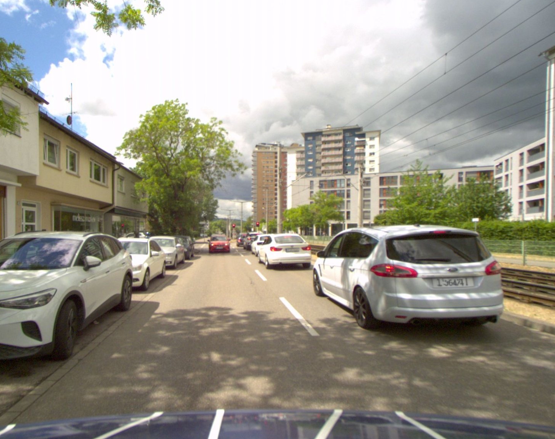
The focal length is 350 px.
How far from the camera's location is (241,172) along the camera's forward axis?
2659 centimetres

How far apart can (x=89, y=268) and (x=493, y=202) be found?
39663 mm

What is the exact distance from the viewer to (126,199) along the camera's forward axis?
2607 cm

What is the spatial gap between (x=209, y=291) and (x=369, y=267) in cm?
575

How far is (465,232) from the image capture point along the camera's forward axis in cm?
2904

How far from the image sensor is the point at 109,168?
22207mm

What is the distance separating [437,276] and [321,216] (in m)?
59.3

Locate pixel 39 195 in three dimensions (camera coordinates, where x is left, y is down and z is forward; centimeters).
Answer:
(1116, -115, 1473)

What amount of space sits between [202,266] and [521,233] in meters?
19.8

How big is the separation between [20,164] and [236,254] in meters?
17.1

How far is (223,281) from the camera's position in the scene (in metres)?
11.7

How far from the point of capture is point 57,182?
14.9 metres

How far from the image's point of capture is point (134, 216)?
103ft

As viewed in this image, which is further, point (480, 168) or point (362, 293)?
point (480, 168)

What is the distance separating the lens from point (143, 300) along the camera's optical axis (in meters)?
8.41

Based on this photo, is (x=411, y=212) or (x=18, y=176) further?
(x=411, y=212)

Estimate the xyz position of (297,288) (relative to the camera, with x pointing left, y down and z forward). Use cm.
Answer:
(-49, 209, 1065)

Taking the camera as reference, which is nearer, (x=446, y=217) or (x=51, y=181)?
(x=51, y=181)

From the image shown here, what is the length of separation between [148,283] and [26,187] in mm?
8970

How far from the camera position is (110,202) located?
72.4 ft

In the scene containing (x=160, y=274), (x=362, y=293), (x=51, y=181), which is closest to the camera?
(x=362, y=293)

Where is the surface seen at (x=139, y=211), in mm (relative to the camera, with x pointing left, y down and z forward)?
(13094, -732, 31100)

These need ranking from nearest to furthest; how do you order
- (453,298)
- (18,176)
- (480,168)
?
(453,298)
(18,176)
(480,168)
